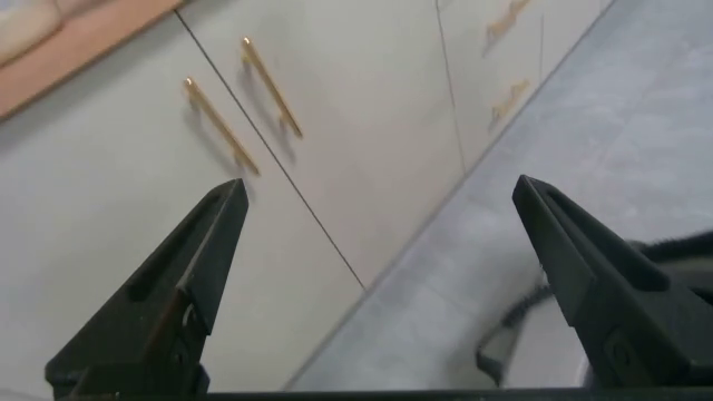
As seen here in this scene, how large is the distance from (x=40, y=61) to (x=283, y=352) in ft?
1.945

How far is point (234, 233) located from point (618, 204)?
1.074 meters

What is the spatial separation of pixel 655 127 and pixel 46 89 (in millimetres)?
1344

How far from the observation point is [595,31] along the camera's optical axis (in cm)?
135.4

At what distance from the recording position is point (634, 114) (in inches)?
42.01

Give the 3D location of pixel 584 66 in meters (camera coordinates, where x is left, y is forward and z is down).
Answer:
(-0.817, 1.259, -0.493)

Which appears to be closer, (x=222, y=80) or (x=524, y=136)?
(x=222, y=80)

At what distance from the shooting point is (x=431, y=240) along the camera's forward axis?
101.1 cm

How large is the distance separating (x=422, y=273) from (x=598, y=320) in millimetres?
892

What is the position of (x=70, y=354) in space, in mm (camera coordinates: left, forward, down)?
(51, 64, 27)

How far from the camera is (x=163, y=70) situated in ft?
1.271

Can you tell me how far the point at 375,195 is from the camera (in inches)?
28.76

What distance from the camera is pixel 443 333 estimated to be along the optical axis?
2.760ft

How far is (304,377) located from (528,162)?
2.869ft

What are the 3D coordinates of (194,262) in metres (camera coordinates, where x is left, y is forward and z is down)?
(0.038, 0.085, 0.014)

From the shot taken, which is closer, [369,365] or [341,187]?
[341,187]

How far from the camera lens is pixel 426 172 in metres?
0.831

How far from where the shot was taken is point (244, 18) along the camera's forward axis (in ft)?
1.395

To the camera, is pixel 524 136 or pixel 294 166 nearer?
pixel 294 166

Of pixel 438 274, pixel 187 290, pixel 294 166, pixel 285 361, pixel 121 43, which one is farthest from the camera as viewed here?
pixel 438 274

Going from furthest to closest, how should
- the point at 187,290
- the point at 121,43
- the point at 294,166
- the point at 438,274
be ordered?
the point at 438,274 → the point at 294,166 → the point at 121,43 → the point at 187,290

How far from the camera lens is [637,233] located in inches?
33.46

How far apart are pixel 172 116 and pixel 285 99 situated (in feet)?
0.509
